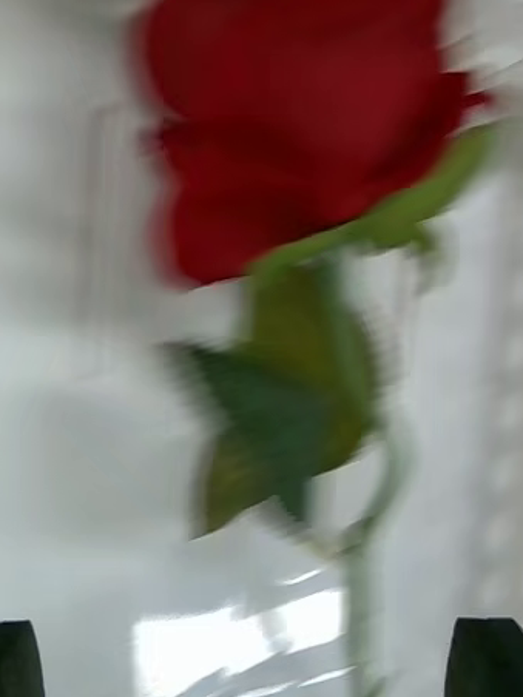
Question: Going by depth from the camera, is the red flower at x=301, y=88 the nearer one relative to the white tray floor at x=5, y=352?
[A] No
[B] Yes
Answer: B

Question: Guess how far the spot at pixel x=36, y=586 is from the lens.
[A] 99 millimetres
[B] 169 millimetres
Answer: B

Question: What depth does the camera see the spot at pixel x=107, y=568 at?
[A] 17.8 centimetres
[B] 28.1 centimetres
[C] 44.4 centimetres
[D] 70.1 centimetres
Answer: A

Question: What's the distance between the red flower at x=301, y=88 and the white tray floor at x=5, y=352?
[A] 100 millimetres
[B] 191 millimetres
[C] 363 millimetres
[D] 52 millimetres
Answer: A

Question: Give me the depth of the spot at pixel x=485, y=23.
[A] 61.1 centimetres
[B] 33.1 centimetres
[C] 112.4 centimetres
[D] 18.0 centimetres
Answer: D

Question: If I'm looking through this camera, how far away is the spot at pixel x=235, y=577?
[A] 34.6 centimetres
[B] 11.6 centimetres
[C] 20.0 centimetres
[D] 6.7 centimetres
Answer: C

